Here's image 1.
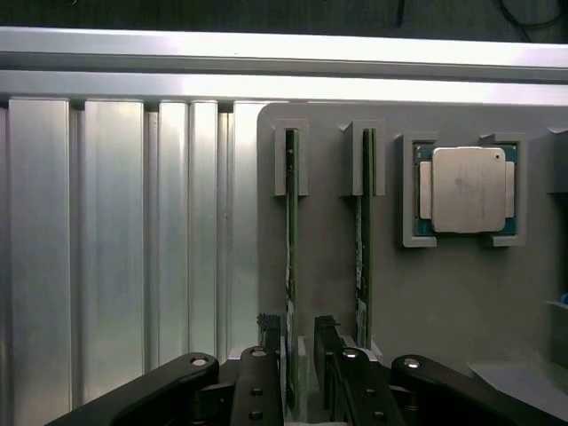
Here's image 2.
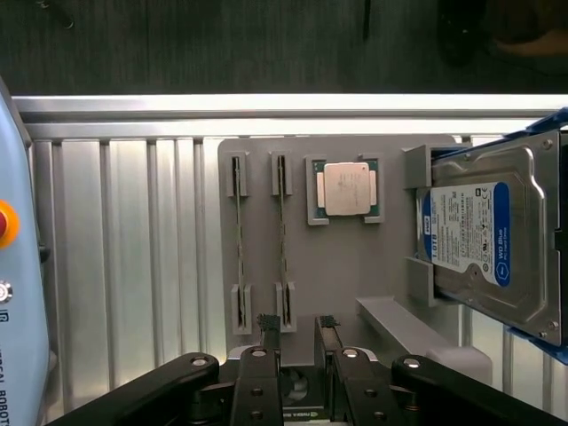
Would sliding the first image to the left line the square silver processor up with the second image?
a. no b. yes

b.

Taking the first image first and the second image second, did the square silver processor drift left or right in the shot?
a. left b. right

a.

